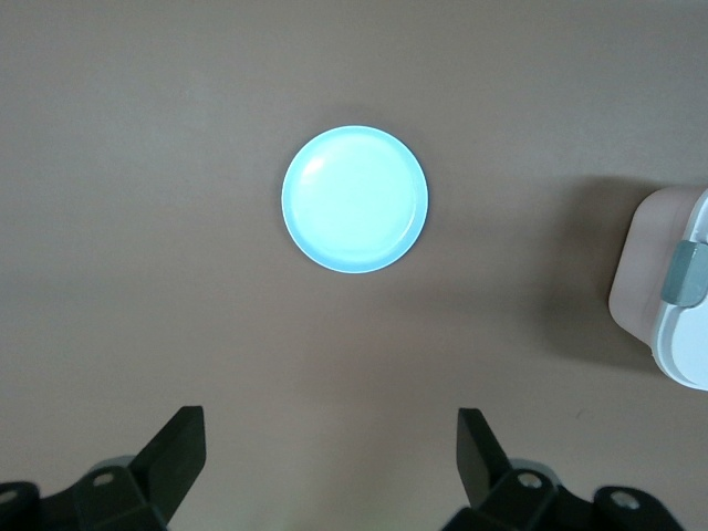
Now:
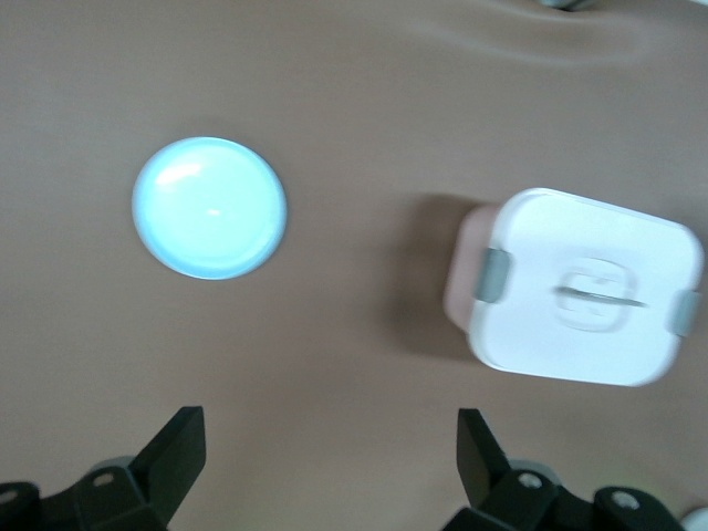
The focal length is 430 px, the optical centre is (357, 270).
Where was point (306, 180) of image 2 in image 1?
[453, 166]
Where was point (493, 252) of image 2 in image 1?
[694, 246]
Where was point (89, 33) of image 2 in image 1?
[240, 30]
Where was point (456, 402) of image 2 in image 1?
[614, 413]
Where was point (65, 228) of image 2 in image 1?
[219, 222]
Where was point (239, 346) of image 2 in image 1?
[378, 341]
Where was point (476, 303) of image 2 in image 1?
[664, 307]
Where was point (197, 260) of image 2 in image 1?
[339, 253]
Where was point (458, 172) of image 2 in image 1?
[632, 148]
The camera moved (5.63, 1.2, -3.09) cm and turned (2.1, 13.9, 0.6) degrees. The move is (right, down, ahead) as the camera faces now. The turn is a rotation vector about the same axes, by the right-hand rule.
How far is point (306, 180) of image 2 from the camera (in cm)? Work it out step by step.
Same point in image 1: (453, 166)
Lens distortion: small
Corrected for the turn = (453, 166) rotated by (-2.1, -13.9, -0.6) degrees = (346, 184)
Parallax in x = 346 - 306 = 40 px
Pixels from centre = 346 - 357 = -11 px
Depth = (focal length * move right - pixels from centre * move ahead) / parallax = (430 * 5.63 - (-11) * (-3.09)) / 40 = (2420.9 - 33.99) / 40 = 2386.91 / 40 = 59.7 cm
